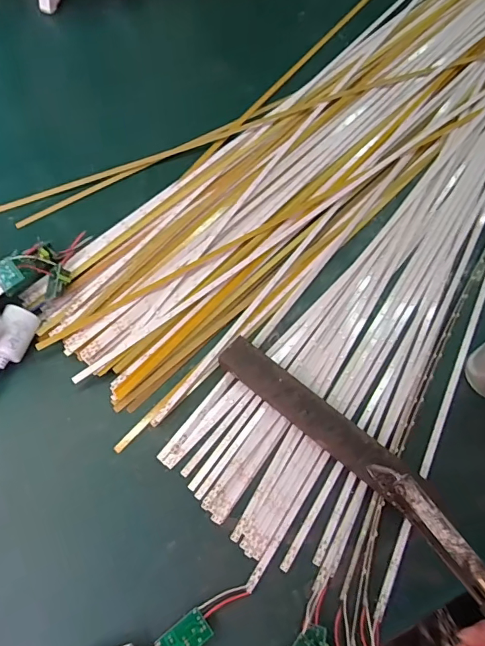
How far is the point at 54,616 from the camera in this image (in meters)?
0.29

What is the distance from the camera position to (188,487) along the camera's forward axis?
0.34m

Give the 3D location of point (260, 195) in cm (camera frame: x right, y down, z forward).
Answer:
(1.8, -13.3, 48.2)

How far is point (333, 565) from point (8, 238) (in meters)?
0.42

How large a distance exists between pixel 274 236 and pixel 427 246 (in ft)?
0.52

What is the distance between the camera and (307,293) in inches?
17.33

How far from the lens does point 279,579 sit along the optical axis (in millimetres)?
316

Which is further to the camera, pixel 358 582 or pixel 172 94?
pixel 172 94

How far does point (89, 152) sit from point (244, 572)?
48.2 centimetres

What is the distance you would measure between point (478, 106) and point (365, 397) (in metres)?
0.42

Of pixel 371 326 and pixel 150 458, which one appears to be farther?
pixel 371 326

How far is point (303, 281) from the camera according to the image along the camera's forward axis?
0.44m

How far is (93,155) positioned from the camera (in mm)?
527

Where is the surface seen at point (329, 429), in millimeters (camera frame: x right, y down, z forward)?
(71, 88, 354)

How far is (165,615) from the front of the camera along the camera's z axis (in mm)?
300

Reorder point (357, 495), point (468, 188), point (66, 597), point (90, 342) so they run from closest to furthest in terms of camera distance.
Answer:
point (66, 597), point (357, 495), point (90, 342), point (468, 188)

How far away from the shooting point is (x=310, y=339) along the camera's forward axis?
41.4 cm

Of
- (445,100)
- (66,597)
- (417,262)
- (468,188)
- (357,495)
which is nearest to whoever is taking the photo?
(66,597)

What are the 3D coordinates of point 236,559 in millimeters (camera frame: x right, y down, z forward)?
(-5, 182, 320)

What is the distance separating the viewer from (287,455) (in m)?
0.36

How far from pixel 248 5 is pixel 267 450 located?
0.64 m

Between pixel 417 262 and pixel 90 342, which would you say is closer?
pixel 90 342

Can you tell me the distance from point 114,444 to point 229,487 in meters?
0.10
